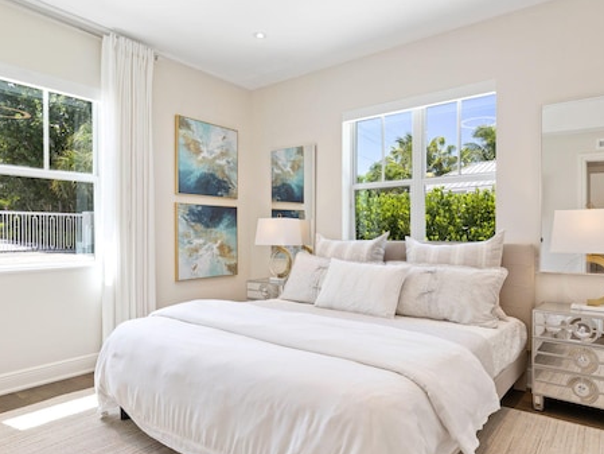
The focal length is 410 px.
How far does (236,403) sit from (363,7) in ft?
9.45

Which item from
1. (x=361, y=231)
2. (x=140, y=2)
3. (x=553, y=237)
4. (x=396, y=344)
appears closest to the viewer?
(x=396, y=344)

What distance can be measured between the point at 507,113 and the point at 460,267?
126 centimetres

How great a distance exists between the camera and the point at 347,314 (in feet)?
9.31

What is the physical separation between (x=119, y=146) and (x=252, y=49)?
4.88 feet

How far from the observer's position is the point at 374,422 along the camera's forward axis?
1.35 meters

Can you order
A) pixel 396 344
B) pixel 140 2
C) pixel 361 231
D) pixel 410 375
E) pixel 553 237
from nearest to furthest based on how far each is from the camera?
pixel 410 375, pixel 396 344, pixel 553 237, pixel 140 2, pixel 361 231

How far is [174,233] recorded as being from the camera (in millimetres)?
4132

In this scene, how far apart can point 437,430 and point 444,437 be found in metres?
0.07

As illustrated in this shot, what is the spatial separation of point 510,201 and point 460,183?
48 centimetres

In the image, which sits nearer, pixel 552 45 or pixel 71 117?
pixel 552 45

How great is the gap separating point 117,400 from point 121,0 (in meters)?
2.77

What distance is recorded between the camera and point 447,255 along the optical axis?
10.00 ft

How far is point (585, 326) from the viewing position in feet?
7.93

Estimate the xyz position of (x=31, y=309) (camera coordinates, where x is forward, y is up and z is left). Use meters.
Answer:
(3.24, -0.63, 2.07)

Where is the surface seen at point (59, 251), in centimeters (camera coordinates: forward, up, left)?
(345, -20, 197)

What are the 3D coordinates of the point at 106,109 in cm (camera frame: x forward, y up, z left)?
(358, 98, 164)

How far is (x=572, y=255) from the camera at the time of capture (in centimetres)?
280

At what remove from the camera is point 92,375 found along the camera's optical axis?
349 centimetres

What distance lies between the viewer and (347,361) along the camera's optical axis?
173 centimetres

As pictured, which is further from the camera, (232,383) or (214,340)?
(214,340)

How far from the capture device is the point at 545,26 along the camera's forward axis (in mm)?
2967

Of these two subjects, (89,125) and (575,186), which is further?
(89,125)
